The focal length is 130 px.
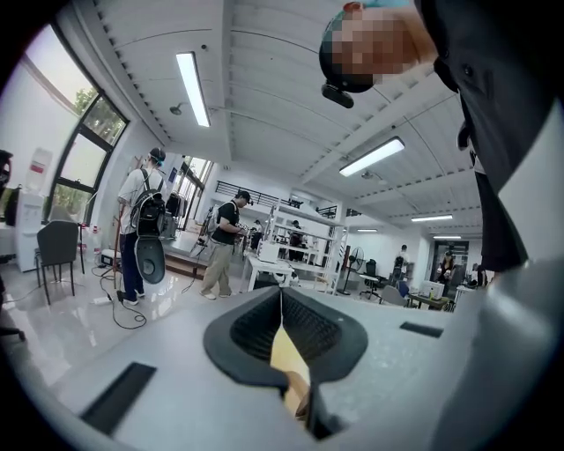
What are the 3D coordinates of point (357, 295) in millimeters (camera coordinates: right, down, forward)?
(2267, 2138, 3318)

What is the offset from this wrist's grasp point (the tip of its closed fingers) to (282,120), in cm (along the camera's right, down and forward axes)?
(2.7, -167.1, 167.5)

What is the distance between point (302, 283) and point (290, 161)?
2.968 meters

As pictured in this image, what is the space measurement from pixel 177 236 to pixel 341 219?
5637 mm

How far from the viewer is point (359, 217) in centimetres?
511.8

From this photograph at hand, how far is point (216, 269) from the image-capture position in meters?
1.847

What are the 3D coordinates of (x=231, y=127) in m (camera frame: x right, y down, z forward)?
(-0.902, -1.774, 2.067)

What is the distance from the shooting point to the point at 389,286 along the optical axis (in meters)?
1.708

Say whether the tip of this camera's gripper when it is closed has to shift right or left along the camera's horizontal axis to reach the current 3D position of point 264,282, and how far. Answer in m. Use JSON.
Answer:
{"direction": "left", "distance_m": 0.236}

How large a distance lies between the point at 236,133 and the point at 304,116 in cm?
138.3

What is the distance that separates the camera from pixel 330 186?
11.948 ft

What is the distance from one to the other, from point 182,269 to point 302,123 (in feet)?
10.963

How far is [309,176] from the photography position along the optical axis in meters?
3.099

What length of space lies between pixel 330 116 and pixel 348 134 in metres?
0.429

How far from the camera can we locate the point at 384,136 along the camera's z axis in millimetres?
1491

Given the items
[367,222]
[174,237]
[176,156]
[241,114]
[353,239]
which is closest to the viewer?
[241,114]

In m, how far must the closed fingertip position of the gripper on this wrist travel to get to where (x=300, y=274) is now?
4.467

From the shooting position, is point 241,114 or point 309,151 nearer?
point 241,114

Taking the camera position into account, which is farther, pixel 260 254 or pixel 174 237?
pixel 174 237

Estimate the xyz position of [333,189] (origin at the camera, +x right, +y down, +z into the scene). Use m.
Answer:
(1.604, -1.005, 3.789)

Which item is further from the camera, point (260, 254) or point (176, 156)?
point (176, 156)

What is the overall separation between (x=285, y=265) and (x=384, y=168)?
2690mm

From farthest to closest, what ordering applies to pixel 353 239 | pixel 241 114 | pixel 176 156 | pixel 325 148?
pixel 353 239
pixel 176 156
pixel 325 148
pixel 241 114

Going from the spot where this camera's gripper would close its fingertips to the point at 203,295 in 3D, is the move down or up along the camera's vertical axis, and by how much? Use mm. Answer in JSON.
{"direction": "down", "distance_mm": 1113}

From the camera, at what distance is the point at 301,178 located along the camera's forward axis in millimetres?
3522

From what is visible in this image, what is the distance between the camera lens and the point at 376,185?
9.276 feet

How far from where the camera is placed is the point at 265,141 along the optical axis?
2.387 metres
